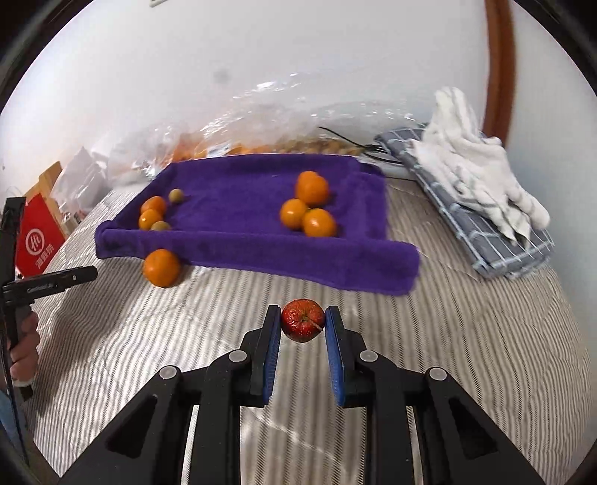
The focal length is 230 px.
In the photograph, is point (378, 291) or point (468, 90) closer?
point (378, 291)

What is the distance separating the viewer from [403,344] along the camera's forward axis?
0.156 m

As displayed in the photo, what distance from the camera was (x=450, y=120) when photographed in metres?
0.243

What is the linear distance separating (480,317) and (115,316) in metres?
0.364

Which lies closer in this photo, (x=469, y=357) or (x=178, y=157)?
(x=469, y=357)

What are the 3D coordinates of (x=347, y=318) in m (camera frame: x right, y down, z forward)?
(0.036, 0.052, 0.177)

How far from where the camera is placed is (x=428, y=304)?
0.180 metres

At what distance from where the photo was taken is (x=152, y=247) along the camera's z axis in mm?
218

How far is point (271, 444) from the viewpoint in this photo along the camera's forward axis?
10.8cm

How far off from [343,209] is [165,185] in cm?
30.2

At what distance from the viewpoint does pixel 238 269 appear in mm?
219

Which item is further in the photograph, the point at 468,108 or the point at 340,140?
the point at 340,140

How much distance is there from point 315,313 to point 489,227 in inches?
10.01

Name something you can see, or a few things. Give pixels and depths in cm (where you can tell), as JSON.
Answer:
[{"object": "red box", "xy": [39, 235]}, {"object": "purple towel", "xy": [243, 209], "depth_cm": 28.7}, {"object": "white towel", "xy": [474, 156], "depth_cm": 21.5}, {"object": "small red apple", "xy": [302, 320], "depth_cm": 10.6}, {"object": "grey checked cloth", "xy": [496, 231], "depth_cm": 21.0}]

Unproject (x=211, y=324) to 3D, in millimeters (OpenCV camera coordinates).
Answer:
(-77, 59, 176)

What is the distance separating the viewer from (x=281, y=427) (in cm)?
11.7

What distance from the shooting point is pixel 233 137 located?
404mm

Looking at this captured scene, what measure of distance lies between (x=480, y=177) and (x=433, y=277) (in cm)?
15.1
